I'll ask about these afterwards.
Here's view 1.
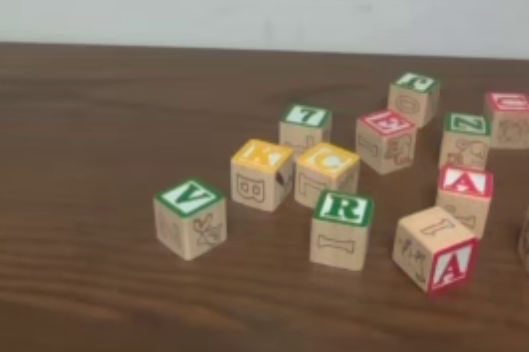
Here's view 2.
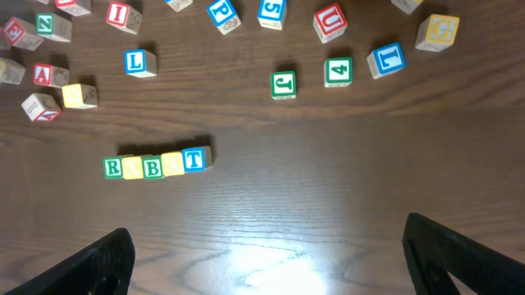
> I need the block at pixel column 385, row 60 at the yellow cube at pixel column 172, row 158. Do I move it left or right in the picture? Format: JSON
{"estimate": "left"}
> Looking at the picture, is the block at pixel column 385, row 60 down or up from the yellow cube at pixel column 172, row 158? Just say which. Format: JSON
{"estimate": "up"}
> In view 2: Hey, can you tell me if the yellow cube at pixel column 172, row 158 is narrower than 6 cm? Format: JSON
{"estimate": true}
